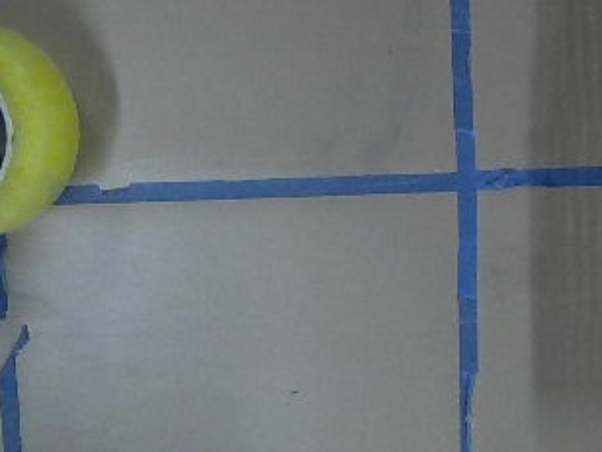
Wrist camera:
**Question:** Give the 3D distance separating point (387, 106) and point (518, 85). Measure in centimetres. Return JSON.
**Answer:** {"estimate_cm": 6.8}

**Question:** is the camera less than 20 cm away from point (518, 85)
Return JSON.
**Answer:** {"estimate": false}

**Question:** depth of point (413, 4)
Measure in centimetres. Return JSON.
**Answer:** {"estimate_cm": 45.2}

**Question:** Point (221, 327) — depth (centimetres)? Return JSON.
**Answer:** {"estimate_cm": 48.5}

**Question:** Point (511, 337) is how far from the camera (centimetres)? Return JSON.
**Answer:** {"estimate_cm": 47.1}

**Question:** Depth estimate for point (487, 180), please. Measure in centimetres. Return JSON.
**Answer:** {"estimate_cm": 46.1}

